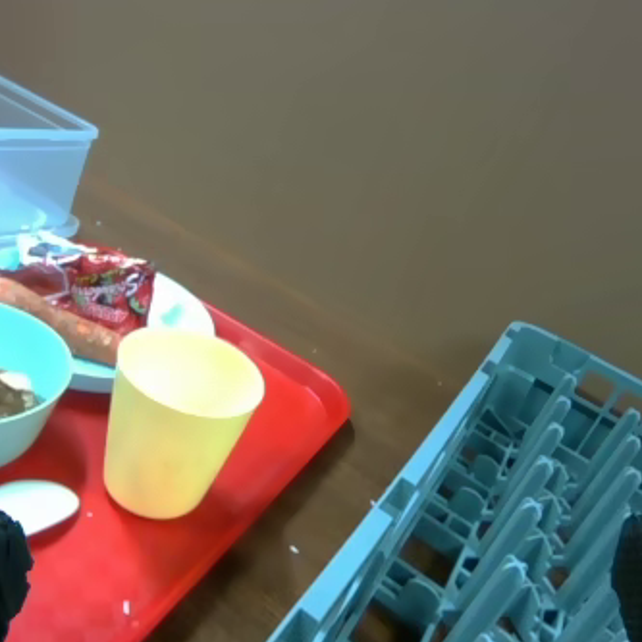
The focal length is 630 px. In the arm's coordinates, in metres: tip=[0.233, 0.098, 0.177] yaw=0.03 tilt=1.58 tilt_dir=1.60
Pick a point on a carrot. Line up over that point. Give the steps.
Carrot: at (89, 338)
Where the gripper would land: below the picture
Error right in the picture ≈ -0.102 m
Error up in the picture ≈ 0.301 m
Picture right, in the arm's axes = (cos(yaw), sin(yaw)) = (cos(0.03), sin(0.03)) = (1.000, 0.030)
Picture up, in the arm's axes = (-sin(yaw), cos(yaw)) = (-0.030, 1.000)
Move = error right × picture right + error up × picture up = -0.102 × (1.000, 0.030) + 0.301 × (-0.030, 1.000) = (-0.111, 0.298) m
Target = tip + move = (0.233, 0.098) + (-0.111, 0.298) = (0.122, 0.396) m
Length of the move = √((-0.111)² + 0.298²) = 0.318 m
Lined up before moving (within 0.02 m)? 0.318 ≥ 0.02, so no
